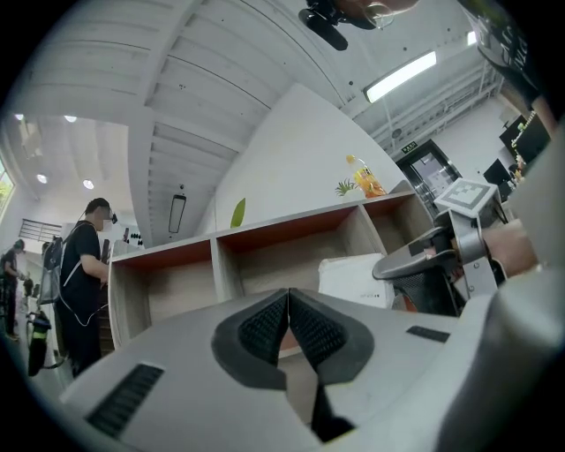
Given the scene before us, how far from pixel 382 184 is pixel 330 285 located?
542 millimetres

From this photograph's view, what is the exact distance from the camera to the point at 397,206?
36.8 cm

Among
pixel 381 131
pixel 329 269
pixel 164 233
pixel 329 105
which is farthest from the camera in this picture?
pixel 164 233

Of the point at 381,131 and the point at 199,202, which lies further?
the point at 199,202

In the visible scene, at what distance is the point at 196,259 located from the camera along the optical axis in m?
0.296

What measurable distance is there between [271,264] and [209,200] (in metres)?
2.410

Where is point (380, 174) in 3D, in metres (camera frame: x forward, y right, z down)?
(0.496, 0.428, -0.224)

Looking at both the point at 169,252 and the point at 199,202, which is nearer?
the point at 169,252

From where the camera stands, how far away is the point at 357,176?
1.249ft

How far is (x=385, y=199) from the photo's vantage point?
28.6cm

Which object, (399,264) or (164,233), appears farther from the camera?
(164,233)

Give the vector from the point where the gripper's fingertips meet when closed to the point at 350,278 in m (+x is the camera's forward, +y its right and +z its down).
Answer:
(0.062, 0.087, 0.024)

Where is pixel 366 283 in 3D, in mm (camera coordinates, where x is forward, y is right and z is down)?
(156, 112, 81)

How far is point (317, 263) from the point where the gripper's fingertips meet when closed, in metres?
0.254

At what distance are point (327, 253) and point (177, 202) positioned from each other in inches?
82.65

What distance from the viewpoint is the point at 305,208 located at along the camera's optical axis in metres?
0.781

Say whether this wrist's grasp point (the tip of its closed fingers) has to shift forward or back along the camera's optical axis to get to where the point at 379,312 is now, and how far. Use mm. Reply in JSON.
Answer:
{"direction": "back", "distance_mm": 52}

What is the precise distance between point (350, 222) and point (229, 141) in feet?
5.037

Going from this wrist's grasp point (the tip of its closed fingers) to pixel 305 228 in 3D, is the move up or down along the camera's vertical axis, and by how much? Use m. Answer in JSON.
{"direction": "up", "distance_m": 0.045}

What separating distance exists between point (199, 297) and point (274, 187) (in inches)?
34.56

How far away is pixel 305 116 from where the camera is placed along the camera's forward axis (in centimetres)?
84.6

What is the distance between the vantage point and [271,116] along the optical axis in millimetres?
1181

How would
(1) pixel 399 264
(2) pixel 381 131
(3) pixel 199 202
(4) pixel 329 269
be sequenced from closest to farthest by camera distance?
(1) pixel 399 264
(4) pixel 329 269
(2) pixel 381 131
(3) pixel 199 202

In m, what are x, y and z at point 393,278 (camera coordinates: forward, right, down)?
(0.135, 0.139, 0.069)

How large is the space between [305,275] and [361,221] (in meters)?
0.191

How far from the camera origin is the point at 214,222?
74.63 inches

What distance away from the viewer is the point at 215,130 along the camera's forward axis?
117.8cm
